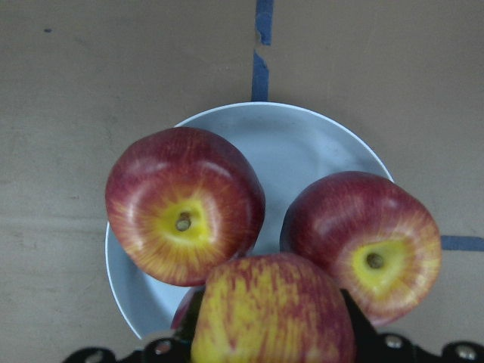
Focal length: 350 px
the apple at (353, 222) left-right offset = right by 1.5 in
